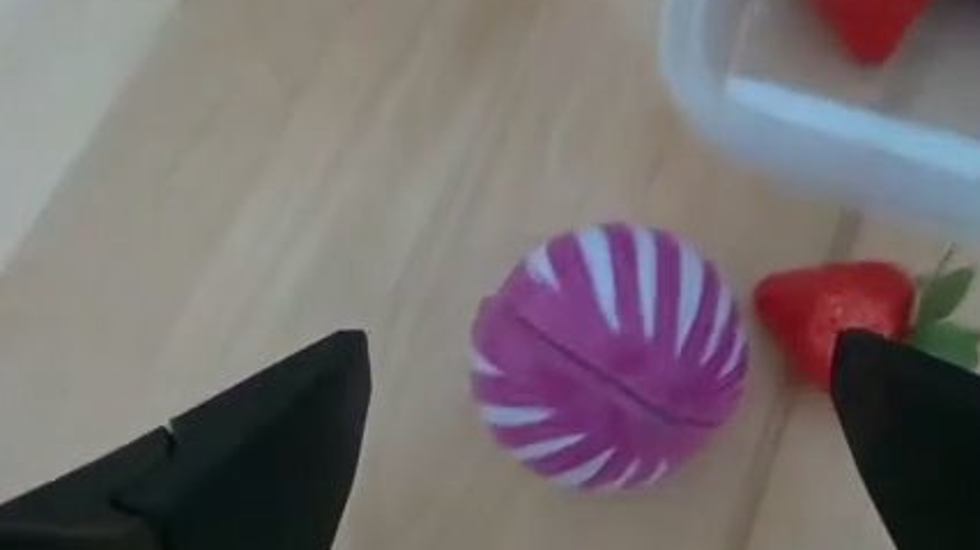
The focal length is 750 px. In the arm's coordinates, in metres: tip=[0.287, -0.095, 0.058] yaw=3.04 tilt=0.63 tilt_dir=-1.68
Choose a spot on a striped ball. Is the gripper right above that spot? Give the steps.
Striped ball: at (608, 355)
Going straight down, the gripper lands at: (595, 386)
Gap right in the picture ≈ 0.002 m
Gap up in the picture ≈ 0.005 m
Picture right, in the arm's axes = (cos(yaw), sin(yaw)) = (cos(3.04), sin(3.04)) = (-0.995, 0.101)
Picture up, in the arm's axes = (-sin(yaw), cos(yaw)) = (-0.101, -0.995)
Move = gap right * picture right + gap up * picture up = 0.002 * (-0.995, 0.101) + 0.005 * (-0.101, -0.995) = (-0.002, -0.005) m
Target = tip + move = (0.287, -0.095) + (-0.002, -0.005) = (0.285, -0.100) m
Distance to move = sqrt((-0.002)^2 + (-0.005)^2) = 0.005 m
Lined up (within 0.02 m)? 0.005 < 0.02, so yes
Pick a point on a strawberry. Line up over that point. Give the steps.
Strawberry: at (845, 307)
Going straight down, the gripper lands at: (595, 386)
Gap right in the picture ≈ 0.054 m
Gap up in the picture ≈ 0.019 m
Picture right, in the arm's axes = (cos(yaw), sin(yaw)) = (cos(3.04), sin(3.04)) = (-0.995, 0.101)
Picture up, in the arm's axes = (-sin(yaw), cos(yaw)) = (-0.101, -0.995)
Move = gap right * picture right + gap up * picture up = 0.054 * (-0.995, 0.101) + 0.019 * (-0.101, -0.995) = (-0.056, -0.013) m
Target = tip + move = (0.287, -0.095) + (-0.056, -0.013) = (0.231, -0.108) m
Distance to move = sqrt((-0.056)^2 + (-0.013)^2) = 0.057 m
Lined up before the move (within 0.02 m)? 0.057 >= 0.02, so no
